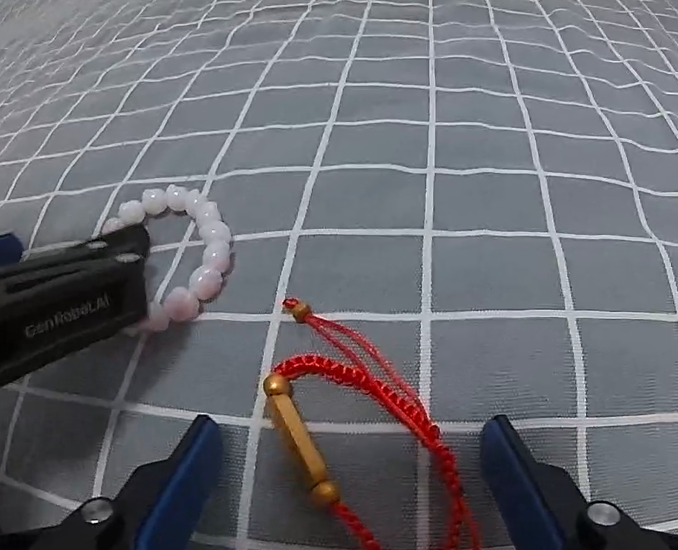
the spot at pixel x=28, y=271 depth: 10.8cm
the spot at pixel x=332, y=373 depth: 13.0cm
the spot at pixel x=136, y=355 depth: 14.2cm
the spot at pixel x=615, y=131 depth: 19.8cm
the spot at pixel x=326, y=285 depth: 15.2cm
